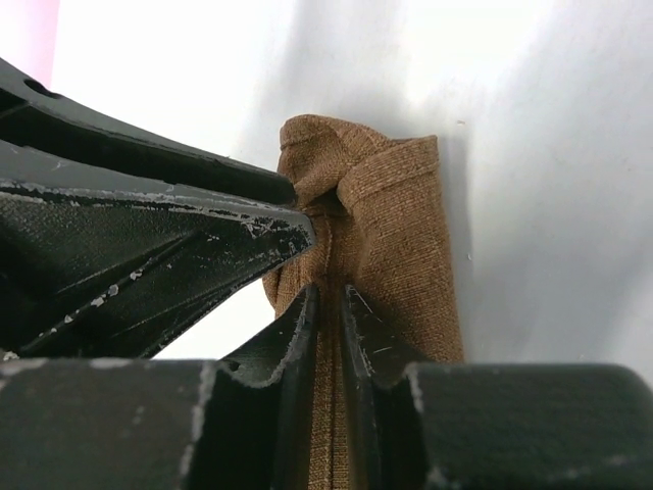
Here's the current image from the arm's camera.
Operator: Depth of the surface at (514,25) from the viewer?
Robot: 130 millimetres
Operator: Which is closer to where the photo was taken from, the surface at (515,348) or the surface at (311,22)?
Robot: the surface at (515,348)
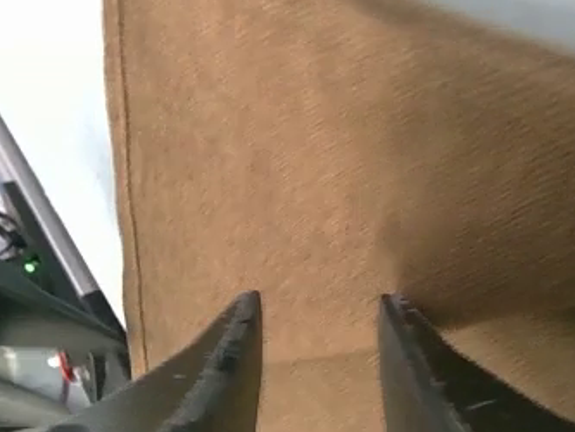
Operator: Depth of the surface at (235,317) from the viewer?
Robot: 127 millimetres
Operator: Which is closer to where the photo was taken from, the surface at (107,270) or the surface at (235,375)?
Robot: the surface at (235,375)
